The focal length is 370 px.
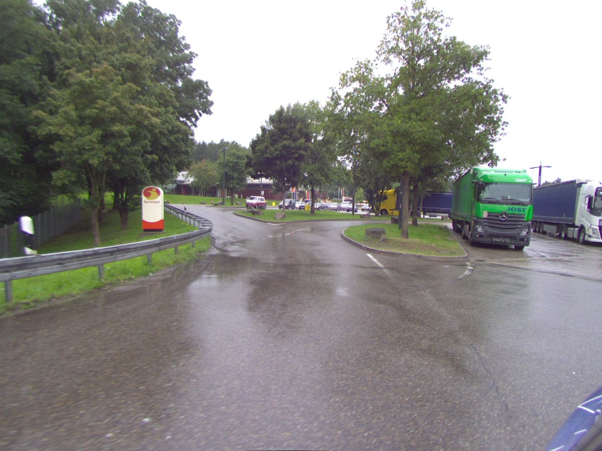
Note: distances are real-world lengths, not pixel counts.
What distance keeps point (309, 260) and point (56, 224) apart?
80.3 ft

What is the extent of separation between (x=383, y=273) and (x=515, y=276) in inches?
131

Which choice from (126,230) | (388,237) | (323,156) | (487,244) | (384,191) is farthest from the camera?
(384,191)

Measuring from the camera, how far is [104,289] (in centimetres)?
707

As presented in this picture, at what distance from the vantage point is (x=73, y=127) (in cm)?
1736

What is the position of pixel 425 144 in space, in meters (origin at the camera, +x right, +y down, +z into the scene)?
(5.51, -3.48, 16.70)

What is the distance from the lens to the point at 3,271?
5.00 m

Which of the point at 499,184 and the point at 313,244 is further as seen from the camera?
the point at 499,184

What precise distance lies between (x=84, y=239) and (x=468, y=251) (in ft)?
73.0

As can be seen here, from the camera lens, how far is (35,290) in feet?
20.5

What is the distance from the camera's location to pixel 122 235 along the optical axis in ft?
73.5

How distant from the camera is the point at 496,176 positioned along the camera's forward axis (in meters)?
17.9

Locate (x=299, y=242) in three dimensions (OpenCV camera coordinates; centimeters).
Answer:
(-9, 71, 1650)

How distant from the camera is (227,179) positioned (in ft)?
213

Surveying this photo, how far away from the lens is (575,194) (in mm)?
25749

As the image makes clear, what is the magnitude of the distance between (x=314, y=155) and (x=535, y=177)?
2879cm

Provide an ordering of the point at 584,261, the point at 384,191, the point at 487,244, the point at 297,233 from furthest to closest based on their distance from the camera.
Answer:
1. the point at 384,191
2. the point at 297,233
3. the point at 487,244
4. the point at 584,261

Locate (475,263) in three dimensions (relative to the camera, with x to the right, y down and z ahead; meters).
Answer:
(5.58, 1.17, 12.18)

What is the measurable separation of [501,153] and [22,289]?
17513mm

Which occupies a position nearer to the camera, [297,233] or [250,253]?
[250,253]

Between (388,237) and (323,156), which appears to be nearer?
(388,237)

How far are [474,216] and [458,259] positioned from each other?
686 centimetres

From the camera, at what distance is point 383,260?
11808 millimetres
